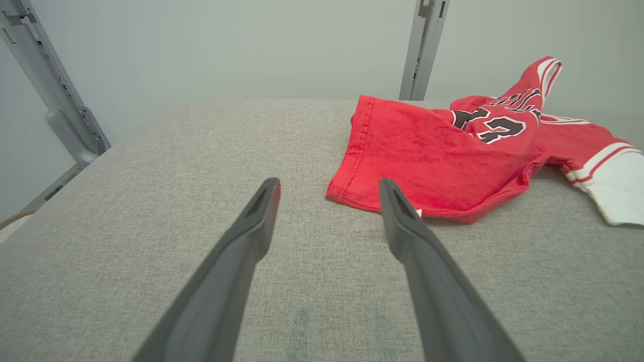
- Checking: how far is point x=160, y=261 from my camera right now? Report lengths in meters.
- About 0.182m.
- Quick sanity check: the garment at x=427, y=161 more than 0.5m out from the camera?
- no
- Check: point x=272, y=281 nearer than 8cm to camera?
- no
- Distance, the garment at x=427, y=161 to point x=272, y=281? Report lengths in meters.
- roughly 0.173m
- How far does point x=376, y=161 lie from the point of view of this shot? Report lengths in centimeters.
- About 24.7cm.
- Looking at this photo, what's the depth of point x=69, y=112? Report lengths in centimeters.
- Around 69.8cm.
